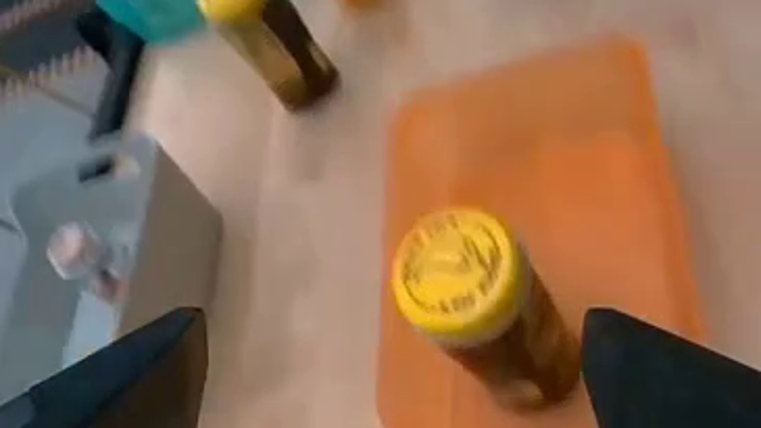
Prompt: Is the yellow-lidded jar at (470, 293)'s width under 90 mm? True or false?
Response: true

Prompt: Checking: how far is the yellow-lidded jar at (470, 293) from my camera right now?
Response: 233 mm or so.

